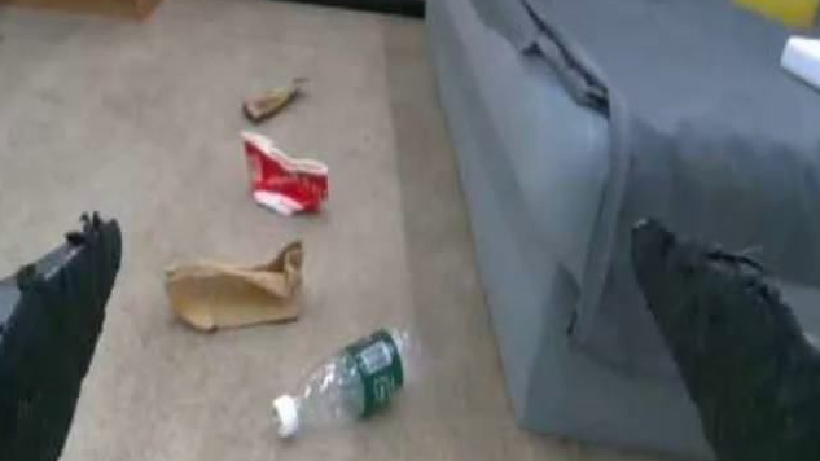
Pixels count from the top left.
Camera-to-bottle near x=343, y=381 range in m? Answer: 0.716
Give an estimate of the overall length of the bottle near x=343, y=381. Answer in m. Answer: 0.159
